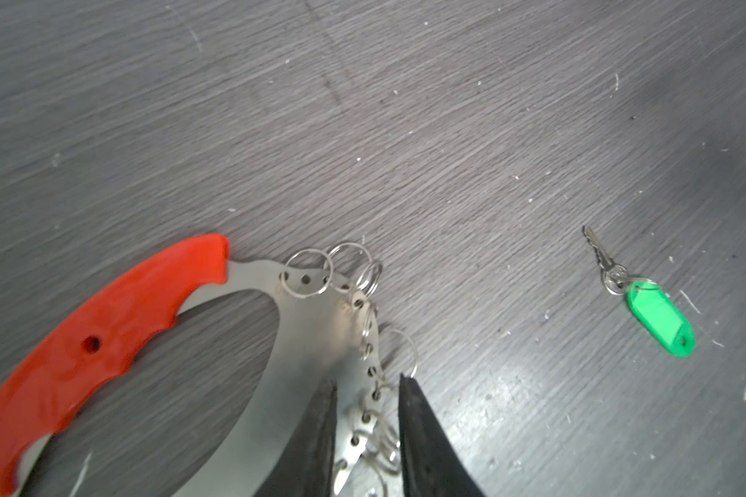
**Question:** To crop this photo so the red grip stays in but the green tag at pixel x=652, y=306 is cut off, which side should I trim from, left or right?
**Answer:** right

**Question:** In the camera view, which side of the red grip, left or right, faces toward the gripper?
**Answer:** right

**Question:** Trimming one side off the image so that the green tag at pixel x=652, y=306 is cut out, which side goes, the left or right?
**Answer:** right

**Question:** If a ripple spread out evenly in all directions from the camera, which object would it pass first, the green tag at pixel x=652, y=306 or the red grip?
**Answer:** the red grip

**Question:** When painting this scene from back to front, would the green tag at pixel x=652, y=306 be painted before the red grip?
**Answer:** yes

